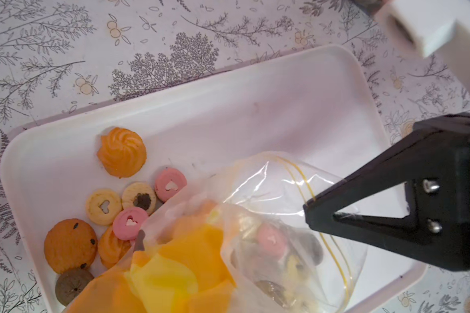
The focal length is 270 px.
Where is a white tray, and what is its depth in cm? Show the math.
Position in the image: (294, 104)
Edges: (20, 233), (360, 69)
Apparent size = sqrt((360 - 20)^2 + (233 - 69)^2) = 377 px
Physical size: about 38.7 cm
Distance from the camera = focal length * physical size / apparent size = 270 * 38.7 / 377 = 27.7 cm
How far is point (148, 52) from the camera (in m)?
0.266
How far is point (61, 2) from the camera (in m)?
0.251
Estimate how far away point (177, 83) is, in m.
0.271
